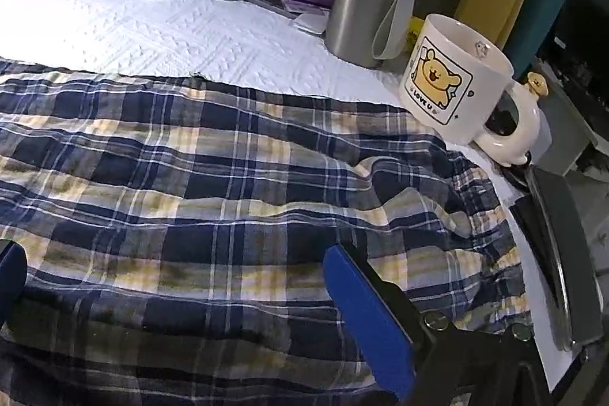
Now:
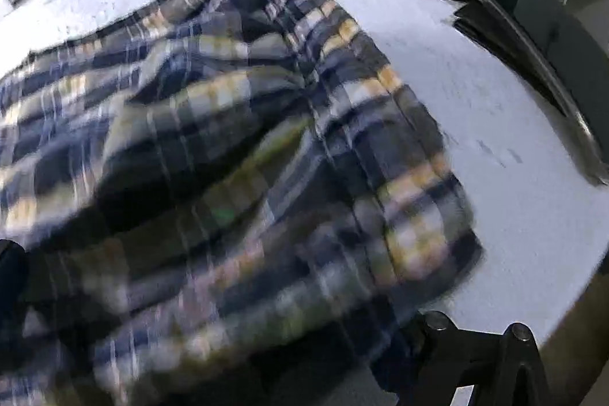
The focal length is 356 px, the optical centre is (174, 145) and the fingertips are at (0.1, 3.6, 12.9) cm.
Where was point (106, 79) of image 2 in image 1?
[314, 163]
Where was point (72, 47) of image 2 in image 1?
[254, 98]
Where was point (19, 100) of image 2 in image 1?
[196, 127]
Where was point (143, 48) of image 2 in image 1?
[333, 143]
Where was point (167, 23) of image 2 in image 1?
[354, 129]
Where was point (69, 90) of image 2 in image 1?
[269, 153]
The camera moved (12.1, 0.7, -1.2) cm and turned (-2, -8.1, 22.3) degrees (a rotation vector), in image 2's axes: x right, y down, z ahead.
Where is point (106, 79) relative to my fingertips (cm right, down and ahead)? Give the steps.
Same point in image 1: (314, 163)
Lens distortion: small
Corrected for the turn = (314, 163) rotated by (2, 8.1, -22.3) degrees = (369, 83)
Disparity in x = 369 − 106 = 263 px
Pixels from centre = 369 − 174 = 195 px
Depth = (focal length × move right − pixels from centre × move ahead) / disparity = (356 × 12.1 − 195 × (-1.2)) / 263 = (4307.6 − (-234)) / 263 = 4541.6 / 263 = 17.3 cm
Right of the camera = (x − centre x) × depth / focal length = (106 − 174) × 17.3 / 356 = -3.3 cm
Down from the camera = (y − centre y) × depth / focal length = (79 − 145) × 17.3 / 356 = -3.2 cm
Offset = (right, down, depth) − fingertips = (-3.3, -3.2, 17.3) − (0.1, 3.6, 12.9) = (-3.4, -6.8, 4.4) cm
Would the fingertips close on that exact spot? no
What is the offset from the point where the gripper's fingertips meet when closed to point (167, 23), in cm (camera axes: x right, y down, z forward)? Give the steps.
Same point in image 1: (354, 129)
Lens distortion: too large to triangulate
Estimated depth ≈ 17.8 cm
Right of the camera ≈ -0.3 cm
Down from the camera ≈ -6.3 cm
Offset = (right, down, depth) − fingertips = (-0.3, -6.3, 17.8) − (0.1, 3.6, 12.9) = (-0.4, -9.9, 4.9) cm
Would the fingertips close on that exact spot? no
